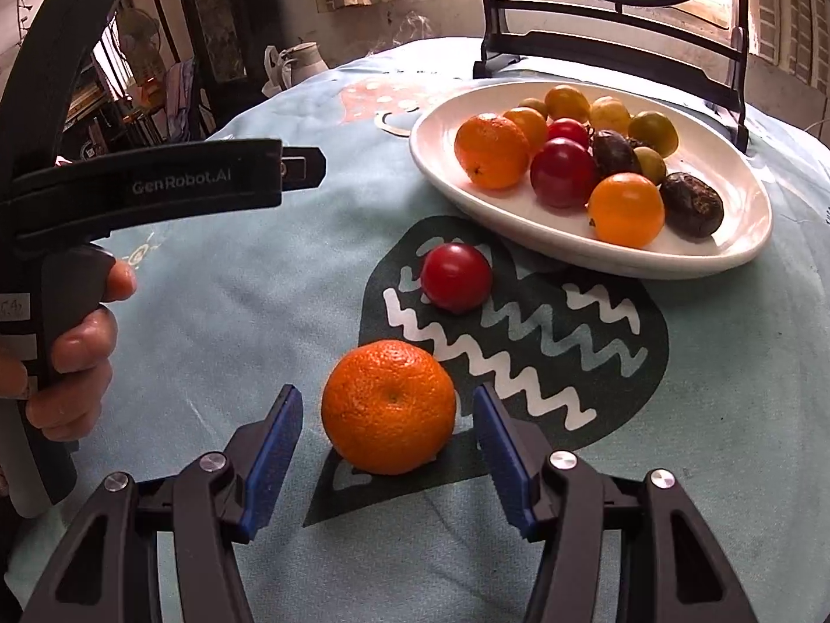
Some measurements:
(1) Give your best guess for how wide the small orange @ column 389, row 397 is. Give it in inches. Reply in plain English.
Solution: The breadth of the small orange @ column 389, row 397 is about 1.7 inches.
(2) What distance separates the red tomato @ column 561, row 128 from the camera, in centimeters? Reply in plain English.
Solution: Seen from the camera, the red tomato @ column 561, row 128 lies at a depth of 20.2 centimeters.
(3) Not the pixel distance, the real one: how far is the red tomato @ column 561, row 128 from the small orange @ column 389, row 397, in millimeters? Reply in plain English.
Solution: The small orange @ column 389, row 397 lies at a distance from the red tomato @ column 561, row 128 of about 209 millimeters.
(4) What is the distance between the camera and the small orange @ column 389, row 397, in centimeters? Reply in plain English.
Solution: Seen from the camera, the small orange @ column 389, row 397 lies at a depth of 10.5 centimeters.
